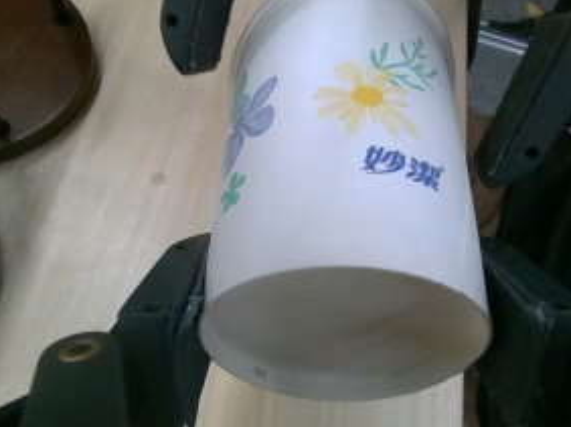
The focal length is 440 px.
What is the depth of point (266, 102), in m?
0.08
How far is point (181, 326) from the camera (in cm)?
7.0
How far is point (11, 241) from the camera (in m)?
0.17
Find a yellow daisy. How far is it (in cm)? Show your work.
Pixel: (361, 100)
Endpoints: (314, 96), (399, 100)
Span in the image = √((399 - 314)² + (100 - 96)²) = 85 px
Physical span ≈ 1.4 cm
Depth = focal length × physical span / span in the image = 440 × 1.4 / 85 = 7.2 cm
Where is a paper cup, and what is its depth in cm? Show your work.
Pixel: (345, 318)
Endpoints: (219, 197), (470, 197)
Span in the image = 470 - 219 = 251 px
Physical span ≈ 4.3 cm
Depth = focal length × physical span / span in the image = 440 × 4.3 / 251 = 7.5 cm
